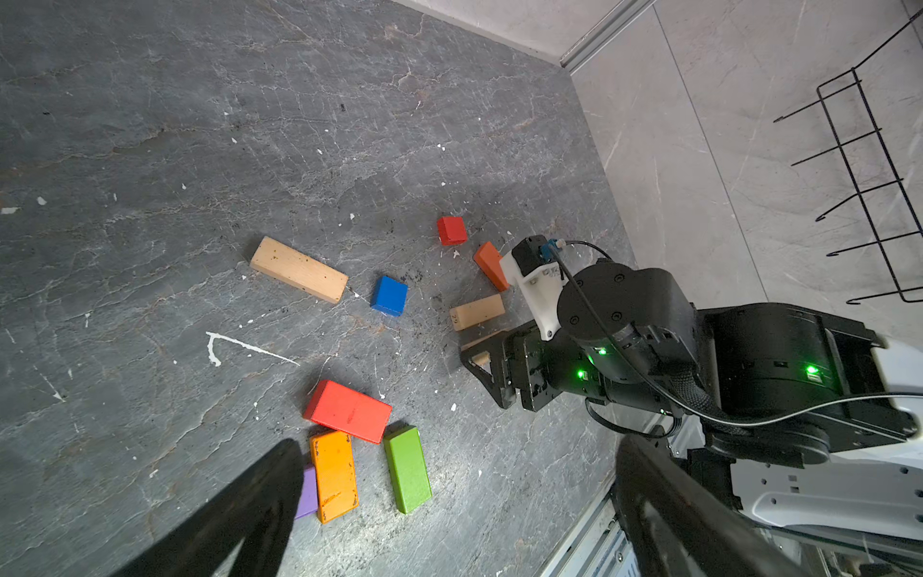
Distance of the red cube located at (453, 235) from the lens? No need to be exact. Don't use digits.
thirty-nine centimetres

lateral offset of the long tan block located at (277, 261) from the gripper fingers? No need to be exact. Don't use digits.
fifteen centimetres to the left

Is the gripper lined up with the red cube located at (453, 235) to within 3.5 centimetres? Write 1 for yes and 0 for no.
0

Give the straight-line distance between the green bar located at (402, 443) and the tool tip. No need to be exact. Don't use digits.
twenty-three centimetres

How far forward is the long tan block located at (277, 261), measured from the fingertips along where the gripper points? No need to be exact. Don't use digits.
nineteen centimetres

